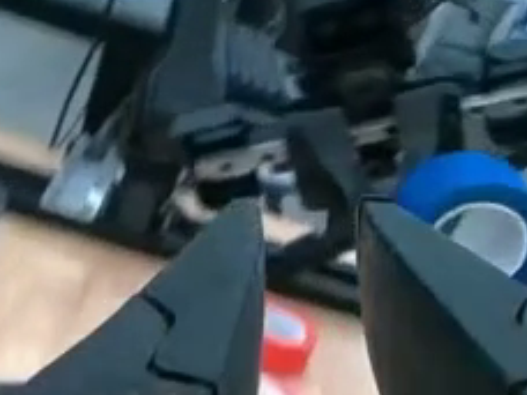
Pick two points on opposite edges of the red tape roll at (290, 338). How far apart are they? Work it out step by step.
Real size ≈ 4.9 cm
Edges: (286, 375), (291, 313)
Apparent size = √((291 - 286)² + (375 - 313)²) = 62 px
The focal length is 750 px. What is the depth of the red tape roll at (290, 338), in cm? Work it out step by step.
Distance = focal length × real size / apparent size = 750 × 4.9 / 62 = 59.3 cm
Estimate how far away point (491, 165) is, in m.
0.291
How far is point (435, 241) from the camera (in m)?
0.089
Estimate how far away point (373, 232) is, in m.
0.096
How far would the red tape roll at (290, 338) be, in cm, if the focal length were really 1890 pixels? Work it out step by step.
Distance = focal length × real size / apparent size = 1890 × 4.9 / 62 = 149.4 cm
